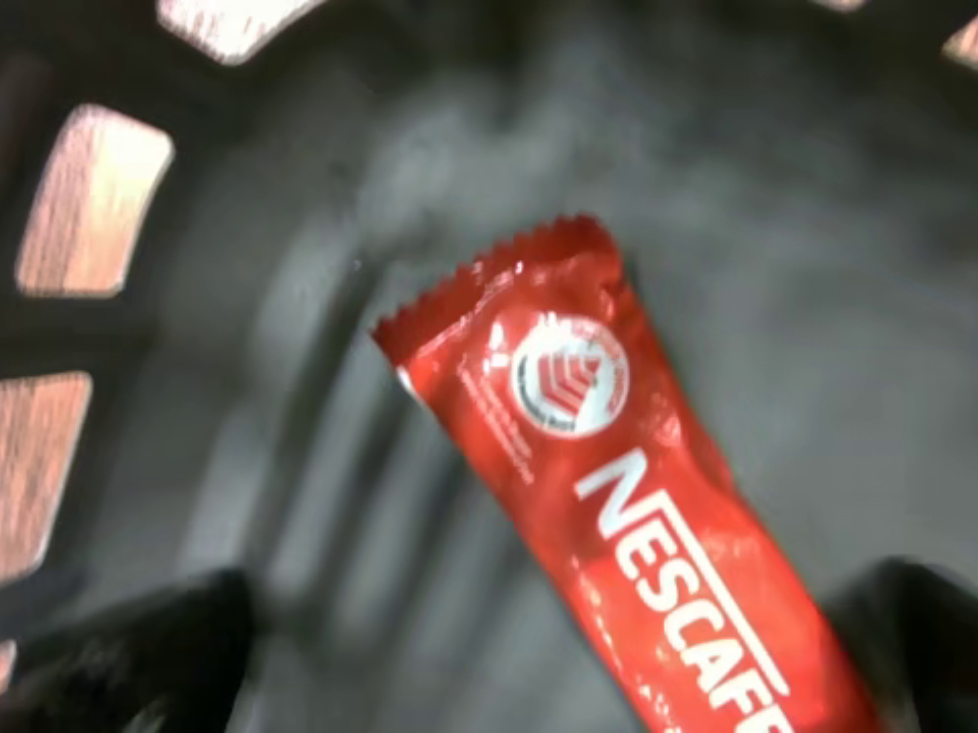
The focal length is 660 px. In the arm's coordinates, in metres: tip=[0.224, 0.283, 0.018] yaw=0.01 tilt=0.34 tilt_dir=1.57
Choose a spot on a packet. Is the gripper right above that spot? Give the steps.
Packet: at (522, 349)
Going straight down, the gripper lands at: (574, 601)
Error right in the image ≈ -0.008 m
Error up in the image ≈ 0.037 m
Image right, in the arm's axes = (cos(yaw), sin(yaw)) = (cos(0.01), sin(0.01)) = (1.000, 0.010)
Image up, in the arm's axes = (-sin(yaw), cos(yaw)) = (-0.010, 1.000)
Move = error right × image right + error up × image up = -0.008 × (1.000, 0.010) + 0.037 × (-0.010, 1.000) = (-0.008, 0.037) m
Target = tip + move = (0.224, 0.283) + (-0.008, 0.037) = (0.216, 0.320) m
Length of the move = √((-0.008)² + 0.037²) = 0.038 m
Lined up (within 0.02 m)? 0.038 ≥ 0.02, so no
